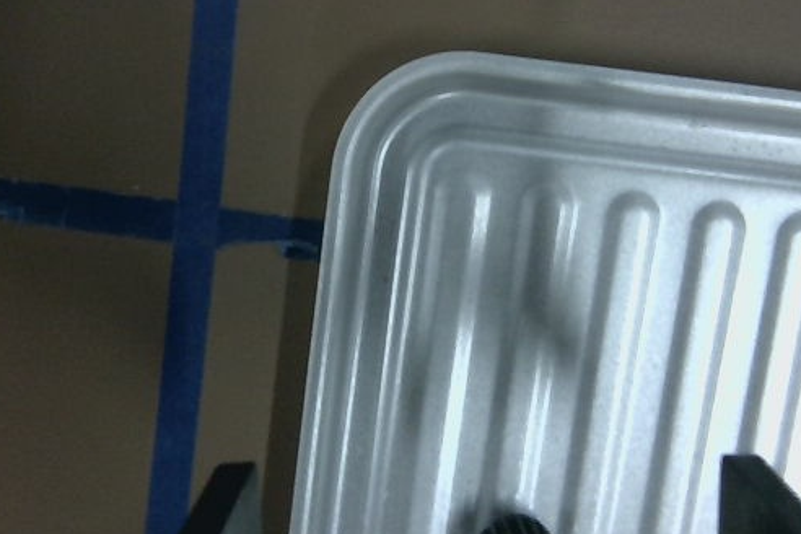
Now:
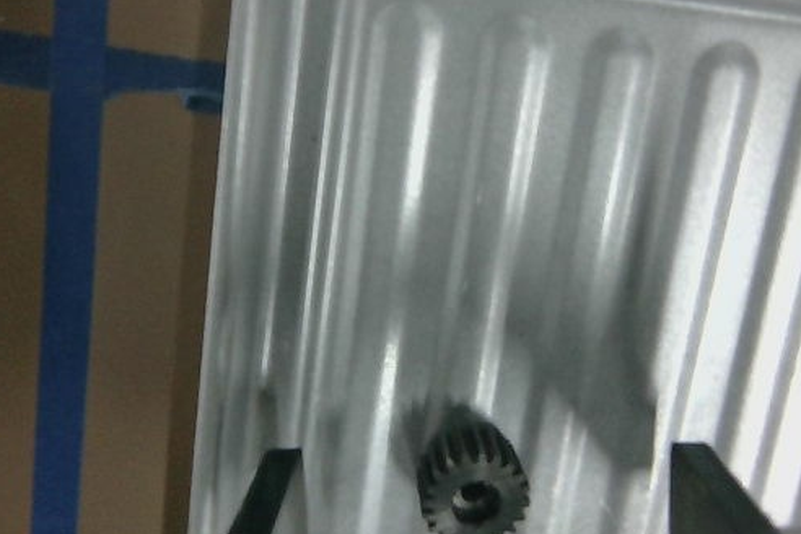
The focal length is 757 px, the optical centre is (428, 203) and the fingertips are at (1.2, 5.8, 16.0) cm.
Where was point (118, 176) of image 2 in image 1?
[225, 310]
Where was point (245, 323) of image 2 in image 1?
[329, 432]
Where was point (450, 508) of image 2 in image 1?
out of view
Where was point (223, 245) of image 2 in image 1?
[316, 367]
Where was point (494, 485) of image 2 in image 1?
out of view
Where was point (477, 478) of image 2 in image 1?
out of view
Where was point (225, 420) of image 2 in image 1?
[311, 515]
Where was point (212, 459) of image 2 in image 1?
out of view
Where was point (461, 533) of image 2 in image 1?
out of view
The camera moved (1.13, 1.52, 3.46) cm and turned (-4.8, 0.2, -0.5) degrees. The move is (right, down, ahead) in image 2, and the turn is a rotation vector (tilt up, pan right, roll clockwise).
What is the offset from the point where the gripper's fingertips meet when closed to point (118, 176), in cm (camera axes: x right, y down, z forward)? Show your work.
In image 1: (225, 310)
Lens distortion: small
Corrected for the turn = (225, 310) rotated by (4.8, -0.2, 0.5) degrees = (223, 244)
Shift in x = 223 - 118 = 105 px
Pixels from centre = 223 - 428 = -205 px
Depth = (focal length × move right - pixels from centre × move ahead) / shift = (757 × 1.13 - (-205) × 3.46) / 105 = (855.41 - (-709.3)) / 105 = 1564.71 / 105 = 14.9 cm
Right of the camera = (x - centre x) × depth / focal length = (118 - 428) × 14.9 / 757 = -6.1 cm
Down from the camera = (y - centre y) × depth / focal length = (176 - 203) × 14.9 / 757 = -0.5 cm
Offset = (right, down, depth) - fingertips = (-6.1, -0.5, 14.9) - (1.2, 5.8, 16.0) = (-7.3, -6.3, -1.1) cm
Would the fingertips close on that exact spot? no
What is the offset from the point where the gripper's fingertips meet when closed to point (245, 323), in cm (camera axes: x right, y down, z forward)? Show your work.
In image 1: (329, 432)
Lens distortion: small
Corrected for the turn = (329, 432) rotated by (4.8, -0.2, 0.5) degrees = (327, 364)
Shift in x = 327 - 245 = 82 px
Pixels from centre = 327 - 428 = -101 px
Depth = (focal length × move right - pixels from centre × move ahead) / shift = (757 × 1.13 - (-101) × 3.46) / 82 = (855.41 - (-349.46)) / 82 = 1204.87 / 82 = 14.7 cm
Right of the camera = (x - centre x) × depth / focal length = (245 - 428) × 14.7 / 757 = -3.6 cm
Down from the camera = (y - centre y) × depth / focal length = (323 - 203) × 14.7 / 757 = 2.3 cm
Offset = (right, down, depth) - fingertips = (-3.6, 2.3, 14.7) - (1.2, 5.8, 16.0) = (-4.8, -3.5, -1.3) cm
Would the fingertips close on that exact spot? no
